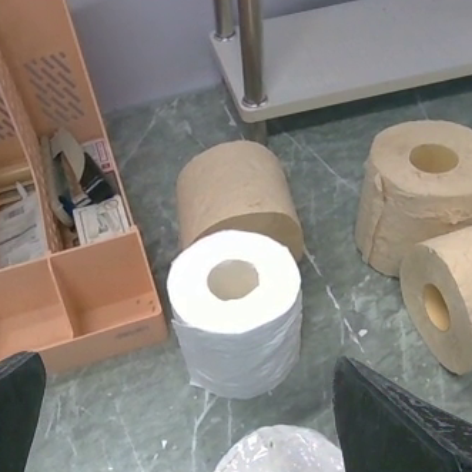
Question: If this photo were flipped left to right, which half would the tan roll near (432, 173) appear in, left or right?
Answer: left

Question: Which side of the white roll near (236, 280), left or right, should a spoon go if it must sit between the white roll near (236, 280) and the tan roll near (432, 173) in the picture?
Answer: right

